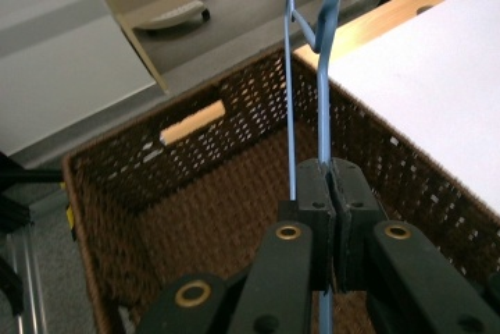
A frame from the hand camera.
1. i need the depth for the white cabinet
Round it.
approx. 1.15 m
